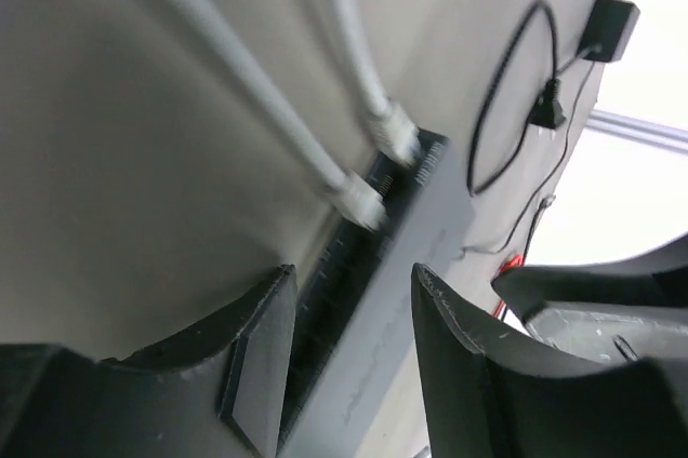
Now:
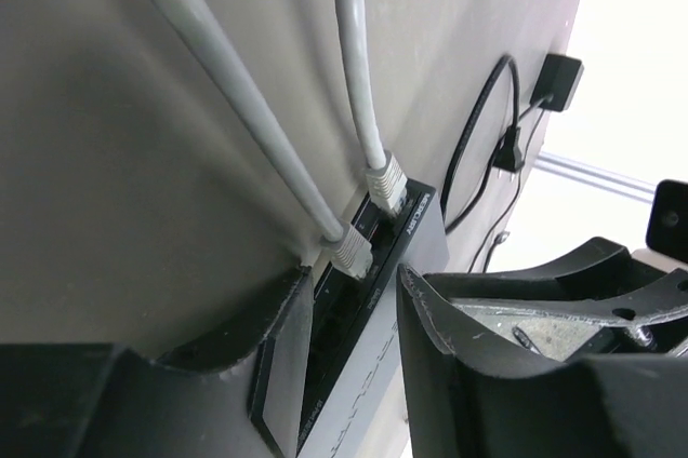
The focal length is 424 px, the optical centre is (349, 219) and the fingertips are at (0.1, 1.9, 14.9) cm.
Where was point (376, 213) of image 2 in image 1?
[389, 166]
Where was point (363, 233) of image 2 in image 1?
[373, 185]
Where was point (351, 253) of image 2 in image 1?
[358, 203]
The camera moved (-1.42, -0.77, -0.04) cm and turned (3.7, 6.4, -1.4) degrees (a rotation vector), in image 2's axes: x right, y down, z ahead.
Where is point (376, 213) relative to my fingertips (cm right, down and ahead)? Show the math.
In image 1: (389, 166)
Lens distortion: small
Without the rotation = (389, 166) rotated by (-3.7, -6.4, 1.4) degrees = (342, 194)
Shift in x = 342 - 376 = -34 px
Pixels from centre = 342 - 349 = -7 px
Depth = (focal length · move right - pixels from centre · move ahead) / shift = (424 · (-1.42) - (-7) · (-0.04)) / (-34) = (-602.08 - 0.28) / (-34) = -602.36 / (-34) = 17.7 cm
Right of the camera = (x - centre x) · depth / focal length = (376 - 349) · 17.7 / 424 = 1.1 cm
Down from the camera = (y - centre y) · depth / focal length = (213 - 219) · 17.7 / 424 = -0.3 cm
Offset = (right, down, depth) - fingertips = (1.1, -0.3, 17.7) - (0.1, 1.9, 14.9) = (1.0, -2.2, 2.8) cm
If I closed now, would that point be between the fingertips? no
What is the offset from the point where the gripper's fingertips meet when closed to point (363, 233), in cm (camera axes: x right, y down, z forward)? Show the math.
In image 1: (373, 185)
Lens distortion: small
Without the rotation = (373, 185) rotated by (-3.7, -6.4, 1.4) degrees = (326, 212)
Shift in x = 326 - 363 = -37 px
Pixels from centre = 326 - 349 = -23 px
Depth = (focal length · move right - pixels from centre · move ahead) / shift = (424 · (-1.42) - (-23) · (-0.04)) / (-37) = (-602.08 - 0.92) / (-37) = -603 / (-37) = 16.3 cm
Right of the camera = (x - centre x) · depth / focal length = (363 - 349) · 16.3 / 424 = 0.5 cm
Down from the camera = (y - centre y) · depth / focal length = (233 - 219) · 16.3 / 424 = 0.5 cm
Offset = (right, down, depth) - fingertips = (0.5, 0.5, 16.3) - (0.1, 1.9, 14.9) = (0.4, -1.4, 1.4) cm
If I closed now, would that point be between the fingertips? no
